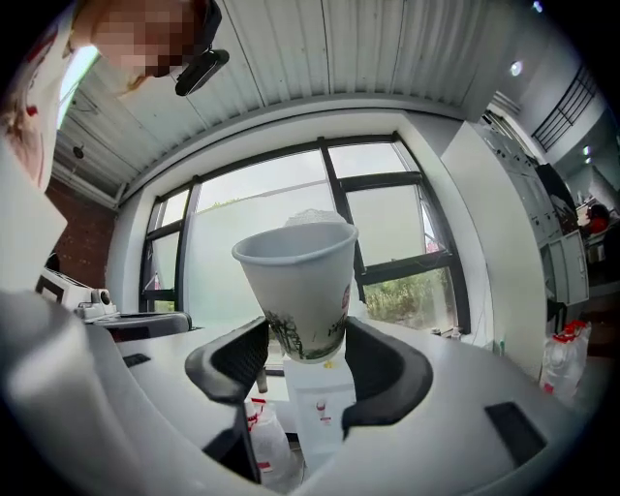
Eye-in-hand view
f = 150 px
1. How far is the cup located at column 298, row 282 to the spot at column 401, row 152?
2.00 metres
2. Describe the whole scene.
A gripper with black jaws holds a paper cup in a bright indoor room, seen through a fisheye lens. Large windows with dark frames are behind it, with greenery outside, under a ridged ceiling. A person with a blurred face leans in at the upper left, and there are clear plastic bags with red parts lower down and at the right.
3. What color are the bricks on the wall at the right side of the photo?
The brick wall is on the left; it's reddish-brown.
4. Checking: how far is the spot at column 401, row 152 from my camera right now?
1.37 metres
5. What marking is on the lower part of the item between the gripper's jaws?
It has a dark grey-green printed design near its base.
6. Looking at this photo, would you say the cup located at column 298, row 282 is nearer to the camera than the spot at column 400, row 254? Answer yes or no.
Yes
